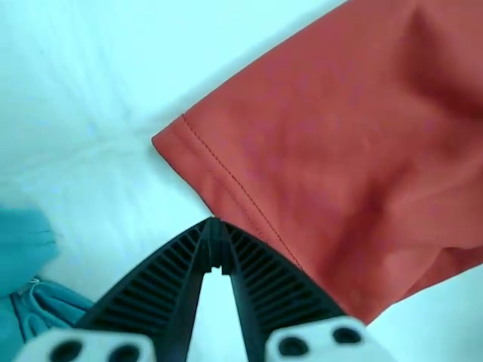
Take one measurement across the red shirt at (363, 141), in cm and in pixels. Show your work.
Actual span: about 15.0 cm
Endpoints: (293, 36), (453, 275)
Span in the image = sqrt((453 - 293)^2 + (275 - 36)^2) = 288 px
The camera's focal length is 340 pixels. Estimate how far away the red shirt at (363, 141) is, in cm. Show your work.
Distance from the camera = focal length * actual span / span in the image = 340 * 15.0 / 288 = 17.7 cm
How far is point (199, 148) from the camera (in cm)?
16.4
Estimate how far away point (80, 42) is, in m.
0.156
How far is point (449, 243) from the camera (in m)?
0.175
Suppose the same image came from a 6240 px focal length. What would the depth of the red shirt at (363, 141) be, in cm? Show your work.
Distance from the camera = focal length * actual span / span in the image = 6240 * 15.0 / 288 = 325.0 cm
